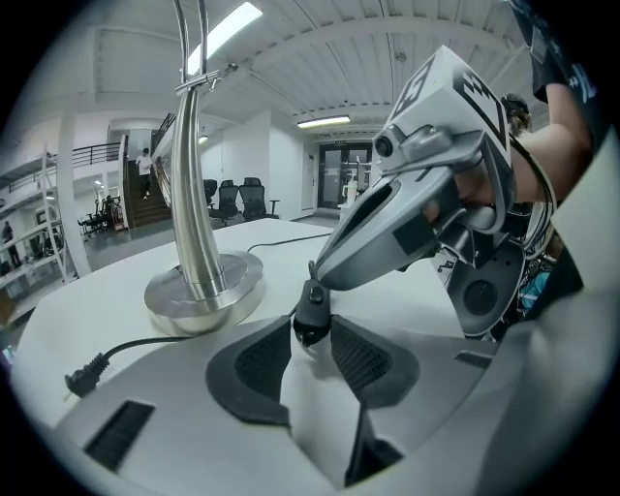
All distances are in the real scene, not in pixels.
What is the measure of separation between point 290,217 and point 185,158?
4124 mm

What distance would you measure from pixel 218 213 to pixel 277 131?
2.325 metres

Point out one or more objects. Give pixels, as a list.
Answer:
- switch (311, 317)
- plug (87, 370)

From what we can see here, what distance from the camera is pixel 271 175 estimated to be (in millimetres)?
3122

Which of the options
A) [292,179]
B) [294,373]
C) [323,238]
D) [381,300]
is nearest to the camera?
[294,373]

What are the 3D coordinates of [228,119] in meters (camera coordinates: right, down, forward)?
(-1.929, -2.936, 2.482)

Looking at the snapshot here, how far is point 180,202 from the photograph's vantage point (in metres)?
0.105

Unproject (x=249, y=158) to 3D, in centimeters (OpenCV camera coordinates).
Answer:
(-150.1, -212.9, 308.6)

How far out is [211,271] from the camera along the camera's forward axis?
0.137 metres

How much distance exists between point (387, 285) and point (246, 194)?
2.811 m

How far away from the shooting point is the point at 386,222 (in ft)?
0.312

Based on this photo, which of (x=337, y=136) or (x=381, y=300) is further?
(x=337, y=136)

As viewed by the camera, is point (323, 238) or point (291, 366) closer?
point (291, 366)

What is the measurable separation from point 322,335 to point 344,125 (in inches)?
182.14

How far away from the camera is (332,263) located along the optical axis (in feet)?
0.358

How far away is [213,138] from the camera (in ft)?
10.904

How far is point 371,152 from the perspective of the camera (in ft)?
13.234

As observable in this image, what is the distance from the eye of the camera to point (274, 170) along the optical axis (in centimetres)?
314.2
